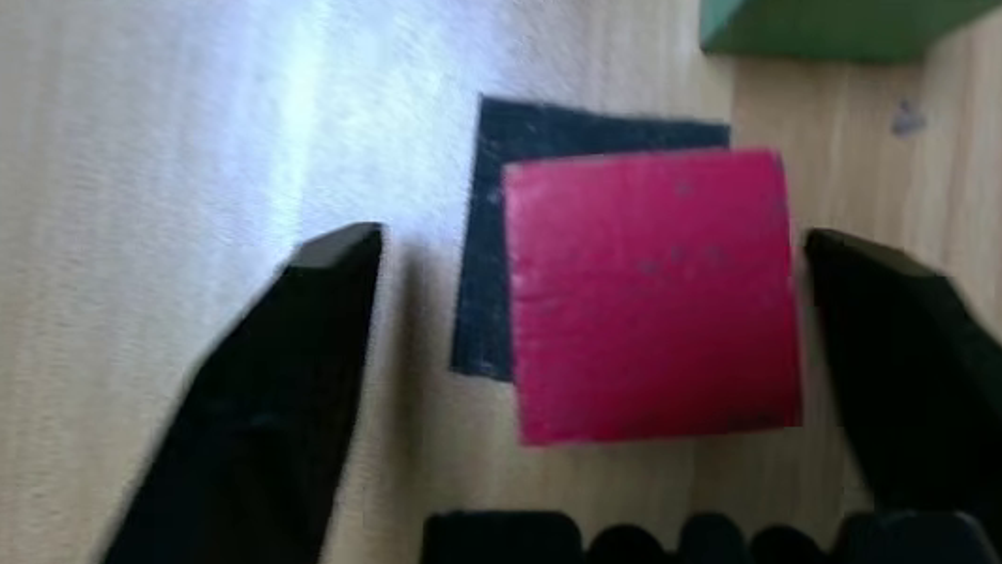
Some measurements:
Would you be wrong to say the red block at (653,314) is in neither the centre nor the right of the picture? -> Yes
In a per-half count of items, which half's total, right or left, does the red block at (653,314) not add to? -> Left
